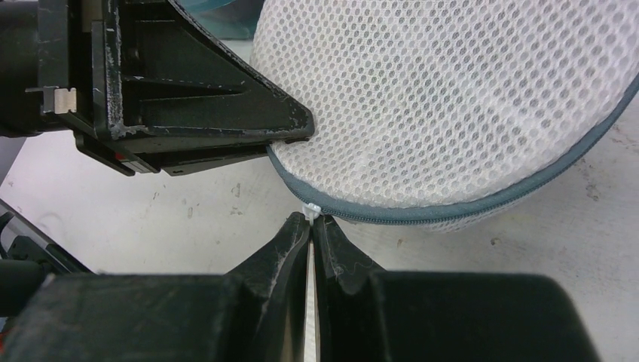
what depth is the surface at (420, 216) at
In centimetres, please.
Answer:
approximately 12.0 centimetres
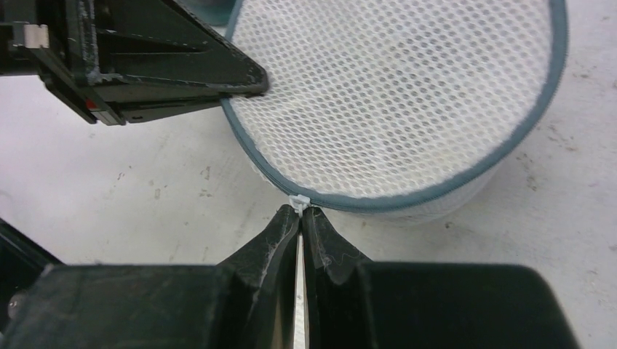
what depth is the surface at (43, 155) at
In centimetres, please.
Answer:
approximately 40.7 centimetres
